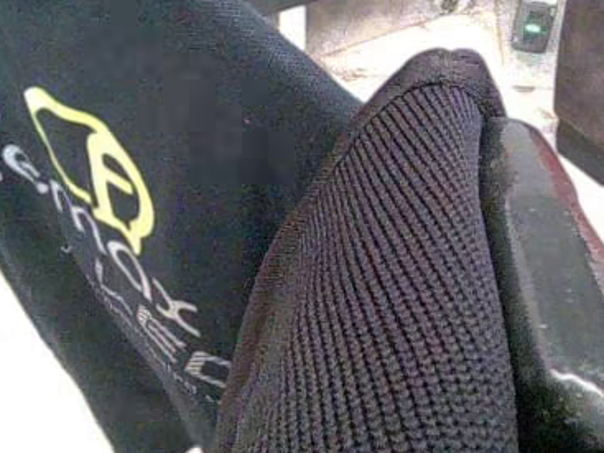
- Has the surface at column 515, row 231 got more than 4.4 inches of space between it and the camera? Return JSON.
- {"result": false}
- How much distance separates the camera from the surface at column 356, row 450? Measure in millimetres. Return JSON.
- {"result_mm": 58}
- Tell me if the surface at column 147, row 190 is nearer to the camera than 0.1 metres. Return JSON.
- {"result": false}
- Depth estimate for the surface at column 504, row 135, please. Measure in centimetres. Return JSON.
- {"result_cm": 8.3}
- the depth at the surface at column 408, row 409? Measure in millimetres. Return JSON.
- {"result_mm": 57}
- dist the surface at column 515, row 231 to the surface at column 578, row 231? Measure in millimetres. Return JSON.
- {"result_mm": 8}
